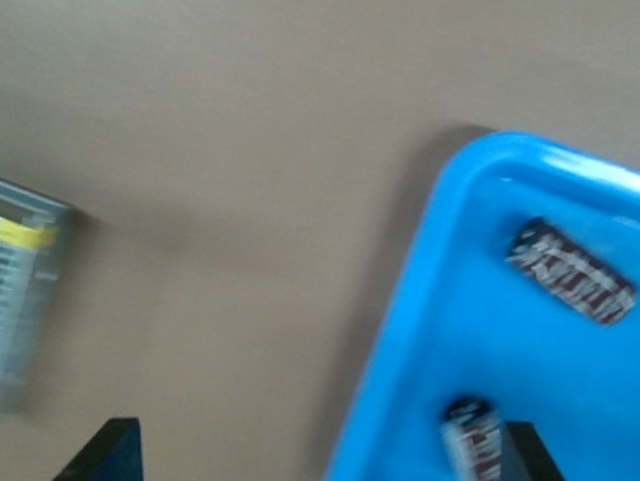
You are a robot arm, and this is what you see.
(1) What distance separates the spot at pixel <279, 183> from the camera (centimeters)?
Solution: 32.0 centimeters
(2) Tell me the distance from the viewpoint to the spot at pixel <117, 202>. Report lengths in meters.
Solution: 0.328 meters
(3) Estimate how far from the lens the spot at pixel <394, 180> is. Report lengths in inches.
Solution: 12.4 inches
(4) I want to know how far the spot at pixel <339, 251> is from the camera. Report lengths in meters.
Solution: 0.325 meters
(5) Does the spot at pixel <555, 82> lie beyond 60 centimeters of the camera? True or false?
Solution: false
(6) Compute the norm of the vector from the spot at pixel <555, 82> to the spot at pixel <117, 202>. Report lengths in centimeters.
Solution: 23.4 centimeters
